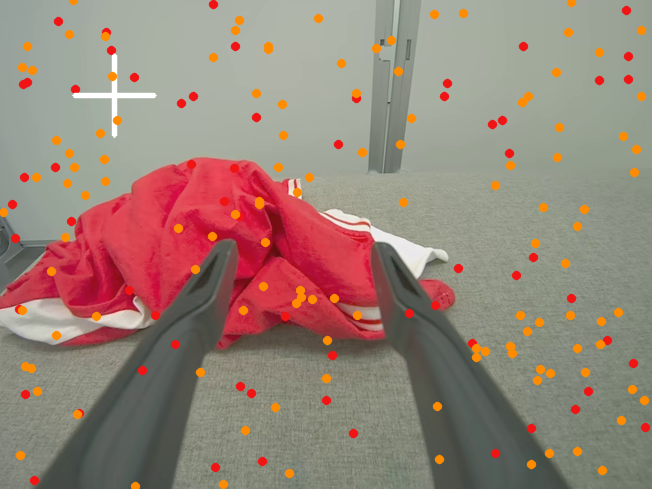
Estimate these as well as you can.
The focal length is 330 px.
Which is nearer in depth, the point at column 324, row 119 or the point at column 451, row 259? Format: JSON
{"value": "point at column 451, row 259"}

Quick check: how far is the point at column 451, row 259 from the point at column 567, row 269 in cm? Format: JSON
{"value_cm": 8.7}

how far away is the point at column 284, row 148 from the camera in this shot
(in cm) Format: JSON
{"value_cm": 72.9}

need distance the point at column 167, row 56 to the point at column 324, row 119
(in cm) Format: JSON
{"value_cm": 34.0}

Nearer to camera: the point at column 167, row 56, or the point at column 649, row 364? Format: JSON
{"value": "point at column 649, row 364"}

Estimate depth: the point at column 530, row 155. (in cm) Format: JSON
{"value_cm": 75.6}

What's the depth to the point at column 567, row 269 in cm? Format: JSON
{"value_cm": 27.4}

